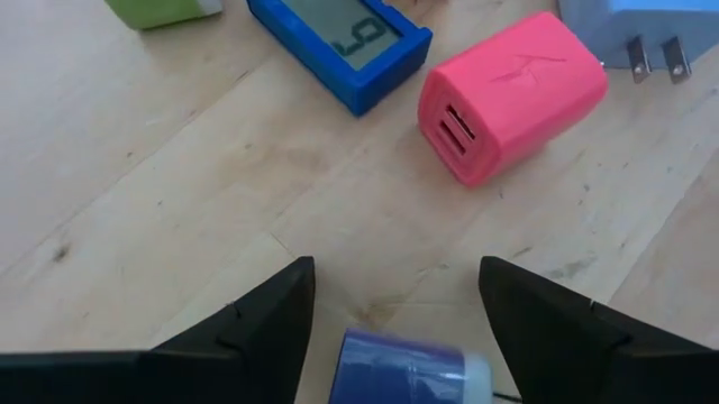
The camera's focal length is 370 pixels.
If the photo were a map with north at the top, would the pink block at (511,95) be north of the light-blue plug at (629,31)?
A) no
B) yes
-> A
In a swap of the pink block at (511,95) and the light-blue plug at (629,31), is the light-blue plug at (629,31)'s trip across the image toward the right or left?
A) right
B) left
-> B
